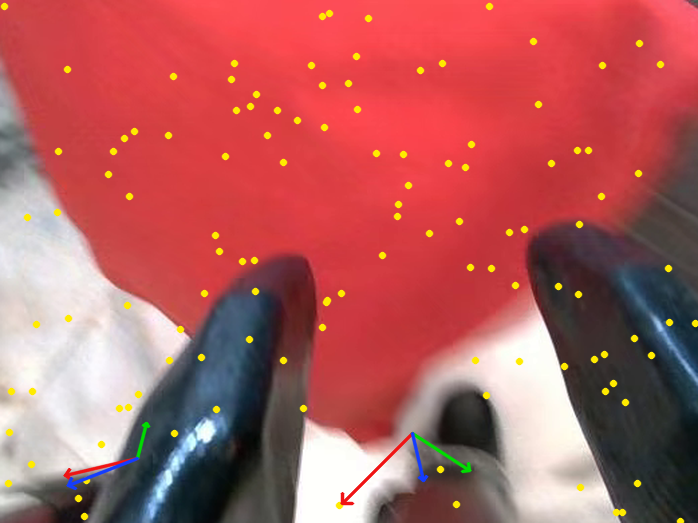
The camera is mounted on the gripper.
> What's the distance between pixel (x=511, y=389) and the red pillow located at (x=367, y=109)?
50.4 centimeters.
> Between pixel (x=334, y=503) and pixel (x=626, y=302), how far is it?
68.1 centimeters.
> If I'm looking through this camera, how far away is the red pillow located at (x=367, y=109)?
20.9 centimeters.
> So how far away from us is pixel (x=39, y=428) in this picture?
79.2 centimeters.
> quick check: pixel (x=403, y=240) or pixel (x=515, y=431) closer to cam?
Pixel (x=403, y=240).
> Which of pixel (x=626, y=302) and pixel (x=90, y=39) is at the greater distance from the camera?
Pixel (x=90, y=39).
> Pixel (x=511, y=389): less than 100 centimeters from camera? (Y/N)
Y.
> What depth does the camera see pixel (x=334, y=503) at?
67.6 centimeters.
